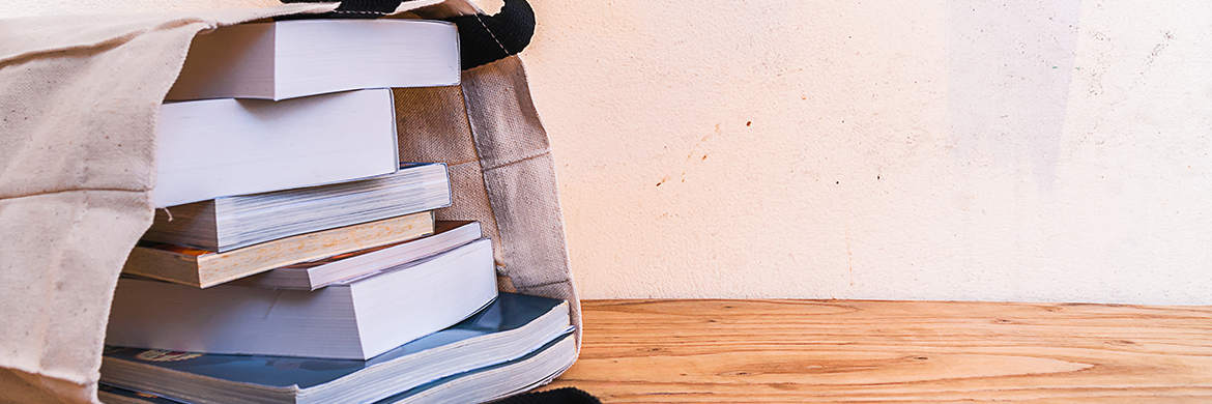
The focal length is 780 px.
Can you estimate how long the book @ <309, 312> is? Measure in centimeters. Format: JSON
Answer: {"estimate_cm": 22.8}
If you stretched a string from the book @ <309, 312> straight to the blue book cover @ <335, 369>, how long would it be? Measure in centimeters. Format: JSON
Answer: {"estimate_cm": 3.9}
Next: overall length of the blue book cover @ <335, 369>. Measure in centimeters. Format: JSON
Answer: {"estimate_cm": 26.1}
